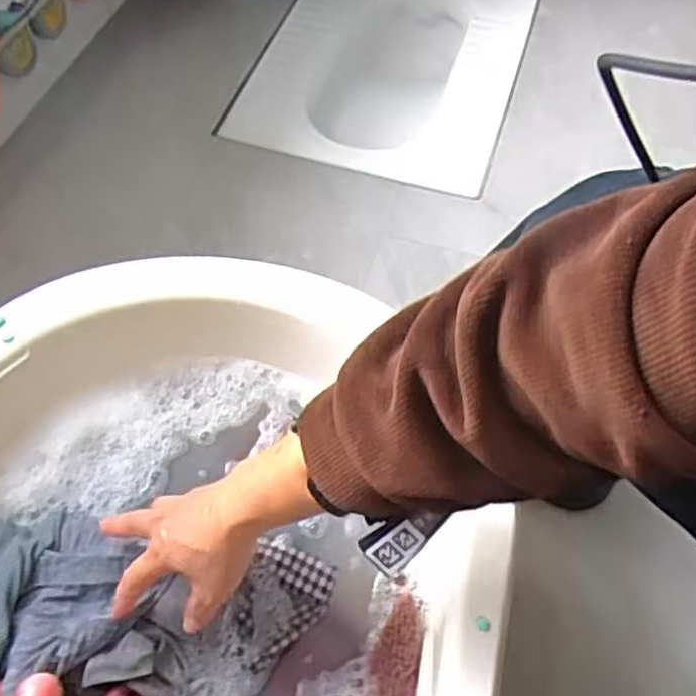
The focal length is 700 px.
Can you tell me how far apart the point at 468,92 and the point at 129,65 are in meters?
0.68

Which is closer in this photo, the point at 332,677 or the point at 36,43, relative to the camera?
the point at 332,677

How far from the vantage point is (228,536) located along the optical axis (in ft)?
1.56

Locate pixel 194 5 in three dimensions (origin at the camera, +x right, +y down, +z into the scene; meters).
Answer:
(-0.301, -0.671, 1.316)

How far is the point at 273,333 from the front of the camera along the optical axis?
2.267 feet

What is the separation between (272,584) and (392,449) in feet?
1.06

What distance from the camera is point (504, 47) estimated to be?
1261 millimetres

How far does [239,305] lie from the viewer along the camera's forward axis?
0.67 meters

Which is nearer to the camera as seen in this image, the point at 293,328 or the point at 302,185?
the point at 293,328

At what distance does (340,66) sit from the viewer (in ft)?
4.63

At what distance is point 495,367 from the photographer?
32.2cm

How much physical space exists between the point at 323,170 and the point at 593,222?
0.79m

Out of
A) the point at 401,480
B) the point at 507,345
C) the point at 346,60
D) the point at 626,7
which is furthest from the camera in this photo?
the point at 346,60

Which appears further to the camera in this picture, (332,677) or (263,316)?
(263,316)

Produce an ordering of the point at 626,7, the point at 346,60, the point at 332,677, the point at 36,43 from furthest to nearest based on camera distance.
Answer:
the point at 346,60 > the point at 626,7 > the point at 36,43 > the point at 332,677

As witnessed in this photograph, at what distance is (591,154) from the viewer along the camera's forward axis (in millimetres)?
1086

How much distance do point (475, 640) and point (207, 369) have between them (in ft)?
1.18

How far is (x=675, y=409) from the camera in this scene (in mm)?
270

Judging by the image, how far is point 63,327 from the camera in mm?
656

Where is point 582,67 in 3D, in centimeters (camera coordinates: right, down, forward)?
(43.2, -51.8, 125.1)

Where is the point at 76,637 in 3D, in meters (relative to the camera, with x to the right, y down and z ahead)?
(-0.211, 0.224, 0.562)

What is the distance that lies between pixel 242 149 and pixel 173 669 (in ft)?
2.51

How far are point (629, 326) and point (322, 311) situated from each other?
1.397ft
